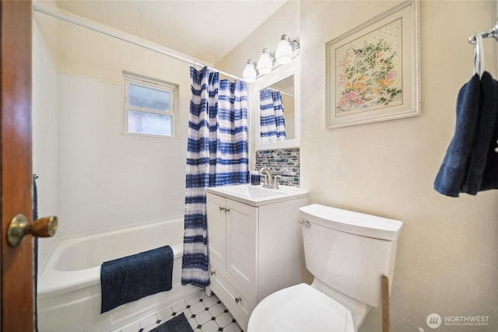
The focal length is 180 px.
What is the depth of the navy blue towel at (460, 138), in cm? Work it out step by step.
Edge pixels: (478, 74), (445, 195)
Physical size: about 39.7 cm
Apparent size = sqrt((478 - 445)^2 + (195 - 74)^2) = 125 px
Depth = focal length * physical size / apparent size = 180 * 39.7 / 125 = 57.2 cm
